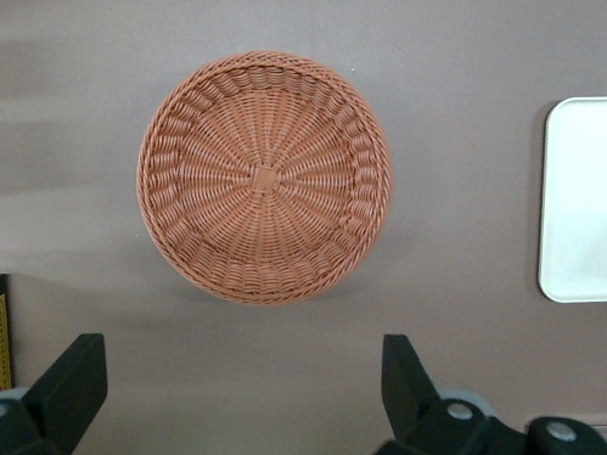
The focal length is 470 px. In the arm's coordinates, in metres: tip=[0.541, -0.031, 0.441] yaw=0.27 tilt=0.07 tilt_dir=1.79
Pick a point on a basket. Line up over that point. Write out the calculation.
Basket: at (264, 167)
Spot straight below the gripper: (270, 200)
Error right in the image ≈ -0.007 m
Error up in the image ≈ 0.042 m
Image right, in the arm's axes = (cos(yaw), sin(yaw)) = (cos(0.27), sin(0.27)) = (0.964, 0.267)
Image up, in the arm's axes = (-sin(yaw), cos(yaw)) = (-0.267, 0.964)
Move = error right · image right + error up · image up = -0.007 · (0.964, 0.267) + 0.042 · (-0.267, 0.964) = (-0.018, 0.039) m
Target = tip + move = (0.541, -0.031) + (-0.018, 0.039) = (0.523, 0.008) m
Distance to move = √((-0.018)² + 0.039²) = 0.043 m
Lined up to begin with (within 0.02 m)? 0.043 ≥ 0.02, so no
